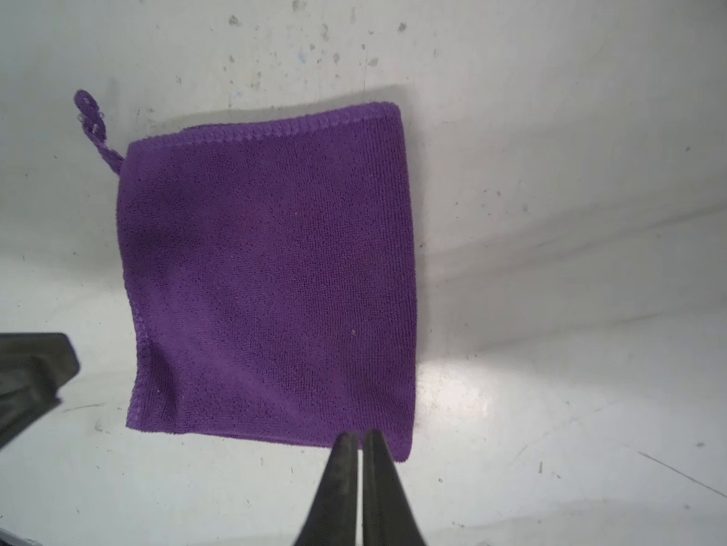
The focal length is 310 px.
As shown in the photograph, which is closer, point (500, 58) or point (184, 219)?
point (500, 58)

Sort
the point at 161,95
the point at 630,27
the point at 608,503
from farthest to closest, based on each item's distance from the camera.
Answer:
1. the point at 161,95
2. the point at 608,503
3. the point at 630,27

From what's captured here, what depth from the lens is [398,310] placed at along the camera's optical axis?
0.450 ft

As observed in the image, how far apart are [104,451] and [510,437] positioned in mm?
246

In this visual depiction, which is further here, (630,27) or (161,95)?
(161,95)

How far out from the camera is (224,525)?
184 mm

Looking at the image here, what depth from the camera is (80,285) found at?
18.2 centimetres

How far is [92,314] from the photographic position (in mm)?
183

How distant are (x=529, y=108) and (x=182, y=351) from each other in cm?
19.1

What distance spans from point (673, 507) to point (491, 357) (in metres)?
0.091

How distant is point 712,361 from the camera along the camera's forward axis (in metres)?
0.117

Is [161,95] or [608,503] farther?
[161,95]

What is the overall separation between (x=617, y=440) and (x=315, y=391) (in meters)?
0.133

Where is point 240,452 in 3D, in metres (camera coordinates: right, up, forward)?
(-0.070, -0.095, 0.174)

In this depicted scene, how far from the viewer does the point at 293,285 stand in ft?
0.461

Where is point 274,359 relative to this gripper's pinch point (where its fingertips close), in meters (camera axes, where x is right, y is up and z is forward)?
(-0.043, 0.012, 0.051)

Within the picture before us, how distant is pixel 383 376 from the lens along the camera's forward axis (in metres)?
0.143

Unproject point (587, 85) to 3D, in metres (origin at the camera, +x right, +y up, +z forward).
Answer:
(0.086, 0.066, 0.116)

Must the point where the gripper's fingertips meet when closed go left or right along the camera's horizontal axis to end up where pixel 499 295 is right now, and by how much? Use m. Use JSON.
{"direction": "right", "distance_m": 0.058}

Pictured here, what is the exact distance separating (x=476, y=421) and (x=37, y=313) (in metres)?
0.268

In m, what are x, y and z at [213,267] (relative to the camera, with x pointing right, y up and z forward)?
(-0.071, 0.002, 0.146)

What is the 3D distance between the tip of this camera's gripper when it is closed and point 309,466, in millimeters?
89

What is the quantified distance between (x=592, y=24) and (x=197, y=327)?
20.3 cm

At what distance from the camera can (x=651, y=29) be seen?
110 millimetres

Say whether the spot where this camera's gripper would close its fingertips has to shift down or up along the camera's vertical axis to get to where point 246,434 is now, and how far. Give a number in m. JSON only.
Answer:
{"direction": "down", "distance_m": 0.029}

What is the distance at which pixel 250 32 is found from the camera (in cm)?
14.4

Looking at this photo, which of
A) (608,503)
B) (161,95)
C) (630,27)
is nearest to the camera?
(630,27)
